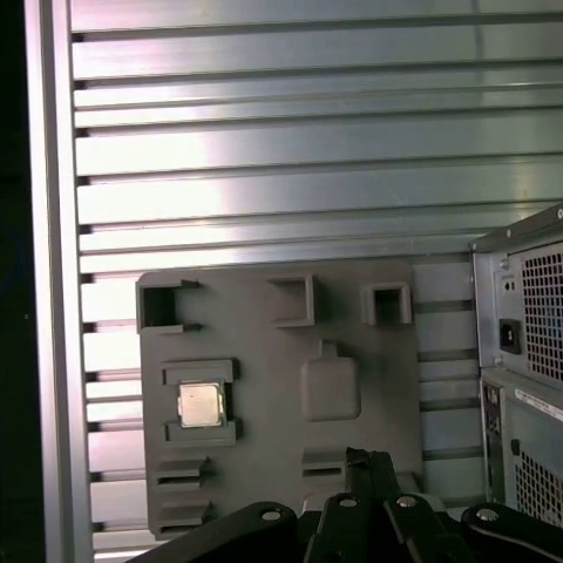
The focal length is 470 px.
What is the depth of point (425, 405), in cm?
37.8
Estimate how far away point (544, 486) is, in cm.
26.2
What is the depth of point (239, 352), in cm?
36.7
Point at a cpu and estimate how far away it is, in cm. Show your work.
Location: (202, 405)
Opposite edges: (178, 405), (224, 405)
Apparent span = 224 - 178 = 46 px
Real span ≈ 3.5 cm
Distance = focal length · real span / apparent span = 470 · 3.5 / 46 = 35.8 cm
